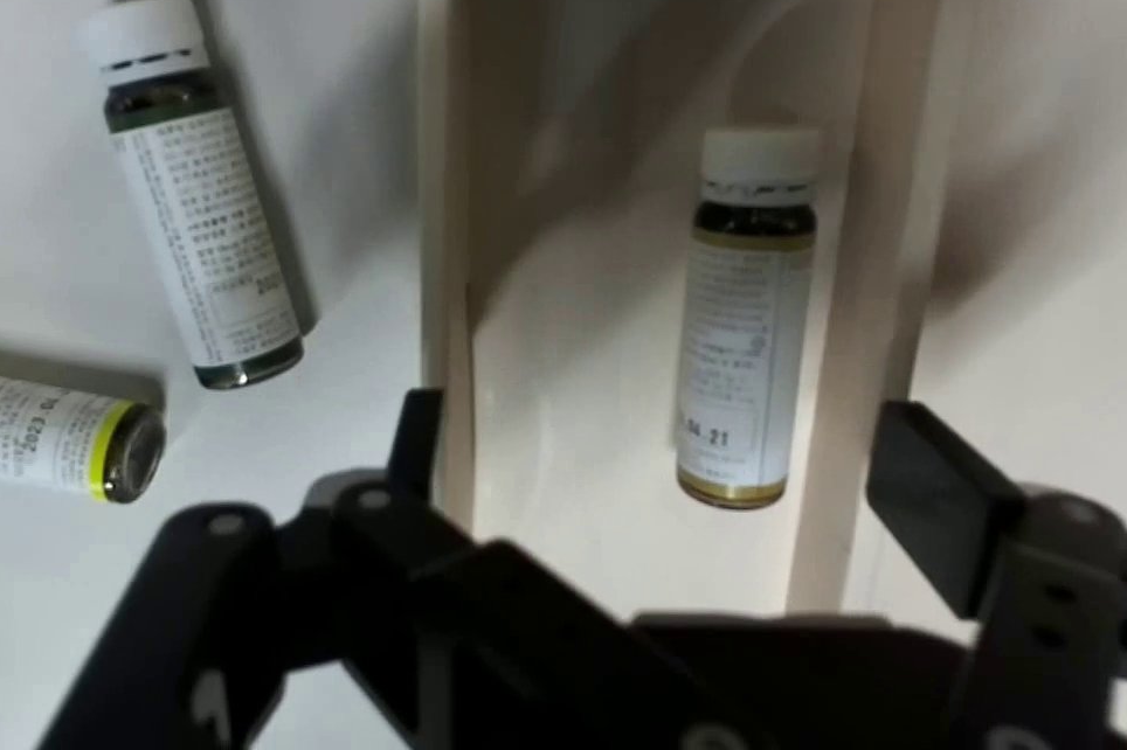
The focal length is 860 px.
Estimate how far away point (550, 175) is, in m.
0.183
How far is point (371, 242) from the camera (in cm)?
19.1
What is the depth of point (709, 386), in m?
0.167
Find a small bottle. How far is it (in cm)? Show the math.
Location: (170, 120)
Endpoints: (129, 3), (261, 379)
Size in the image = √((261 - 129)² + (379 - 3)²) = 398 px
Physical size ≈ 7.7 cm
Depth = focal length × physical size / size in the image = 860 × 7.7 / 398 = 16.6 cm
